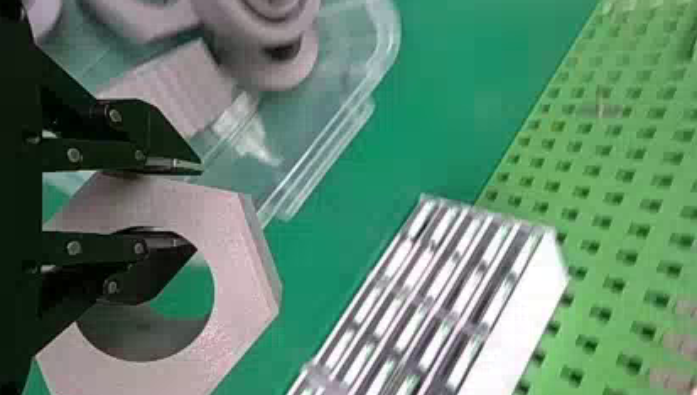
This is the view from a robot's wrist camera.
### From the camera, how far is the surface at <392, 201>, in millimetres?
597

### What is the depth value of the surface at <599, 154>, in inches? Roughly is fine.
26

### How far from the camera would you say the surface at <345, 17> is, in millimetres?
352

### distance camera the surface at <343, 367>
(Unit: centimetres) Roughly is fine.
51

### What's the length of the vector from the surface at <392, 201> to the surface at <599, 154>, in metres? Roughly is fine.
0.41

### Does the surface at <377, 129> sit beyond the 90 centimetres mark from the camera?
no

